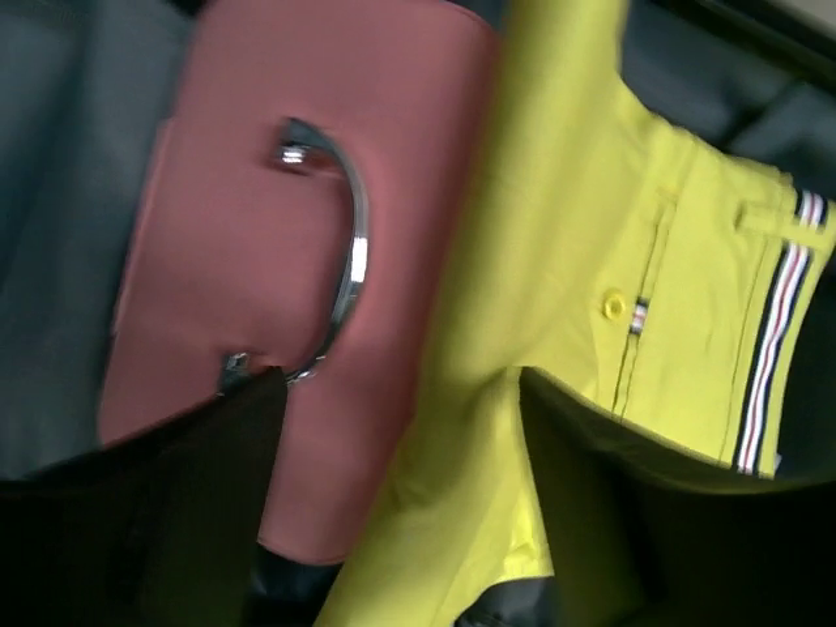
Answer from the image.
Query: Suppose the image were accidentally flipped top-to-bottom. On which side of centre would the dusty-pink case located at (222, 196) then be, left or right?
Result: left
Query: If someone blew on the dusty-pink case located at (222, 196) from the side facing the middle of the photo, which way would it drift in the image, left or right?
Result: left
